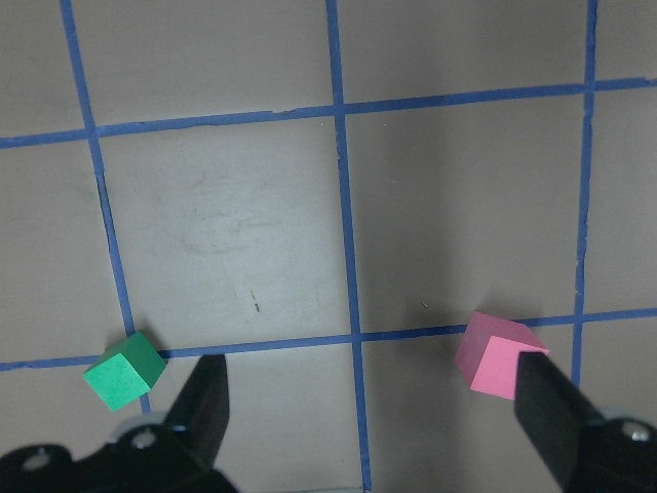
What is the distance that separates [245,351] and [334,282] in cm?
12.3

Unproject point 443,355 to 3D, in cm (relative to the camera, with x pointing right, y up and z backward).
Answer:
(11.6, -12.0, -52.1)

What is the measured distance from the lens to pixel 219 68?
44.5 cm

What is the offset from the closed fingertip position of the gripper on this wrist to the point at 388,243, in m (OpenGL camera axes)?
(0.041, 0.040, -0.330)

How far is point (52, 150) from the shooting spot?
18.20 inches

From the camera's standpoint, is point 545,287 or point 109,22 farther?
point 545,287

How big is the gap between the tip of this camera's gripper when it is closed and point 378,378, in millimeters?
385

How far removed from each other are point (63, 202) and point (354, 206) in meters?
0.289

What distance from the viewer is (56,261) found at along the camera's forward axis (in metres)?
0.490

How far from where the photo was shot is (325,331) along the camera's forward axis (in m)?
0.512

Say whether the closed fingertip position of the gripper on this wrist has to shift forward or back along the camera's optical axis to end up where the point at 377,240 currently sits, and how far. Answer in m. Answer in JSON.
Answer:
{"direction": "forward", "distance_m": 0.329}

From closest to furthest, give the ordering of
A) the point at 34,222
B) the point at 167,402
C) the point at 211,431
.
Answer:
1. the point at 211,431
2. the point at 34,222
3. the point at 167,402

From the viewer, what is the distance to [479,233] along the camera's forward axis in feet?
1.597

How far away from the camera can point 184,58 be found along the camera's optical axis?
0.443m

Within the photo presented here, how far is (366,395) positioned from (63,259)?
35.1 cm

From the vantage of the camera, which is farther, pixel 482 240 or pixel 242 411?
pixel 242 411

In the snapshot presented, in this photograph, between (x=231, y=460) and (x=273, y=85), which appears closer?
(x=273, y=85)

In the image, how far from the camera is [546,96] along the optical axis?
0.454 metres

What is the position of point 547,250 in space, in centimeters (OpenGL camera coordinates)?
(21.6, -0.5, -49.1)

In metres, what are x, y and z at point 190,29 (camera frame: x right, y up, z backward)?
(-0.133, 0.197, -0.437)

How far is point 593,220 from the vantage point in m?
0.484

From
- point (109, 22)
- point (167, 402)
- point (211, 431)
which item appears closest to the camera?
point (211, 431)

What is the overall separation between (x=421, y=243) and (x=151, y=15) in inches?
13.07

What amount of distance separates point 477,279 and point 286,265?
0.198m

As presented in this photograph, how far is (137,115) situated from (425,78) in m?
0.274

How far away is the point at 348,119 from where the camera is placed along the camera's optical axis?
45.8 cm

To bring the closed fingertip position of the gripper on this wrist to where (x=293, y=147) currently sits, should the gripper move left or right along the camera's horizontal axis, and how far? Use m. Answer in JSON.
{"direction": "left", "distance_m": 0.054}
